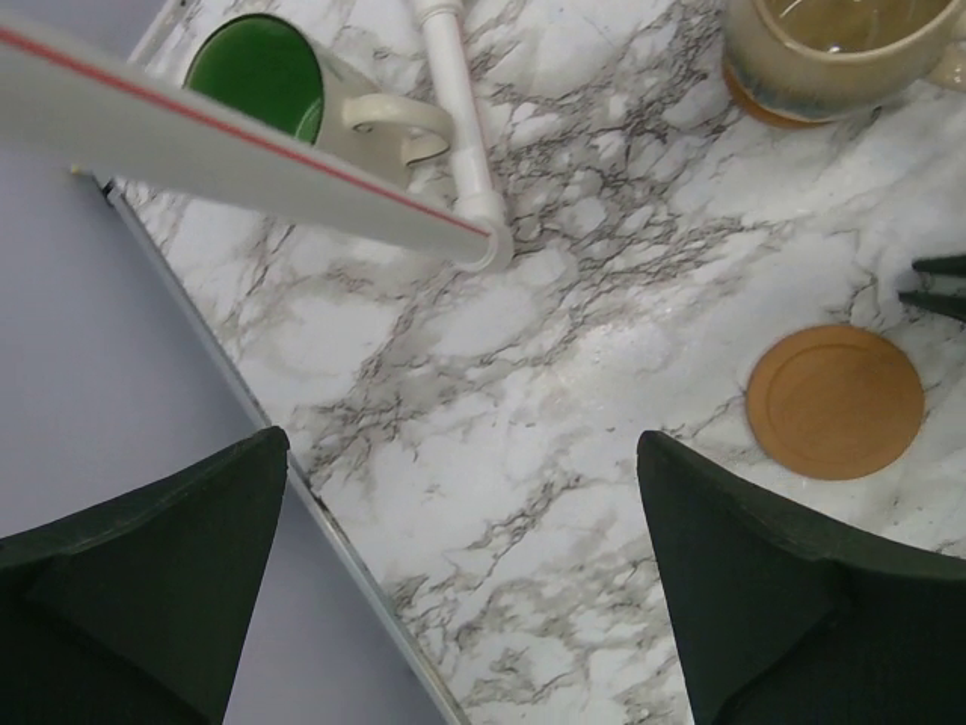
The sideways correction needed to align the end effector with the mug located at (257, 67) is 0.132 meters left.
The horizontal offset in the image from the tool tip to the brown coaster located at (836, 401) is 0.207 meters right.
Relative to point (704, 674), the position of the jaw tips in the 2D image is higher.
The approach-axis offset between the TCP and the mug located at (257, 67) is 0.285 meters.
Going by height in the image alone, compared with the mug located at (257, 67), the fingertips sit lower.
